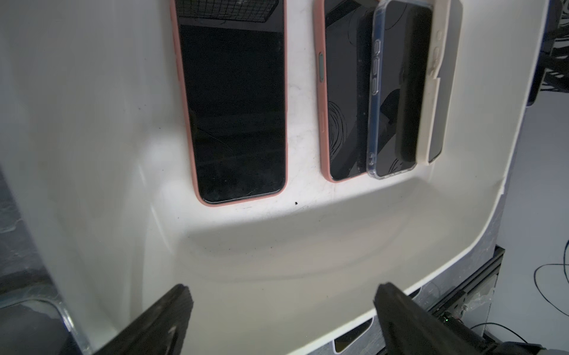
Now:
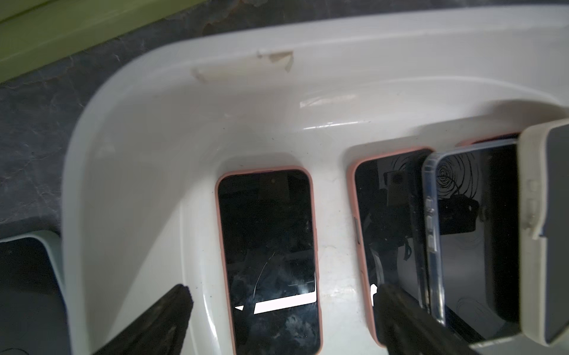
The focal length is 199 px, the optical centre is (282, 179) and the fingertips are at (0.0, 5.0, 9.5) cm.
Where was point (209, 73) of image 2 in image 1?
out of view
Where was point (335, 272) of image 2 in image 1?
[298, 115]
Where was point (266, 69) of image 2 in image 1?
out of view
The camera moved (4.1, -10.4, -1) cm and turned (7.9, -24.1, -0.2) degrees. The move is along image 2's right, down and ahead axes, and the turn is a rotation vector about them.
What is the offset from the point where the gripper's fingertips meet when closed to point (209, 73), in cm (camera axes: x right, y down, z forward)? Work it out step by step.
Same point in image 1: out of view, so can't triangulate
Estimated depth ≈ 8.4 cm
Right of the camera ≈ -3.1 cm
Down from the camera ≈ -4.2 cm
Offset = (right, down, depth) - fingertips = (-3.1, -4.2, 8.4) - (0.0, 5.0, 9.5) = (-3.1, -9.2, -1.1) cm
Would closing now pinch that exact spot? no
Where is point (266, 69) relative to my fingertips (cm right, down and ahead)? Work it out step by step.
Same point in image 1: out of view, so can't triangulate
Estimated depth ≈ 8.7 cm
Right of the camera ≈ -0.7 cm
Down from the camera ≈ -4.6 cm
Offset = (right, down, depth) - fingertips = (-0.7, -4.6, 8.7) - (0.0, 5.0, 9.5) = (-0.7, -9.6, -0.8) cm
Would closing now pinch that exact spot? no
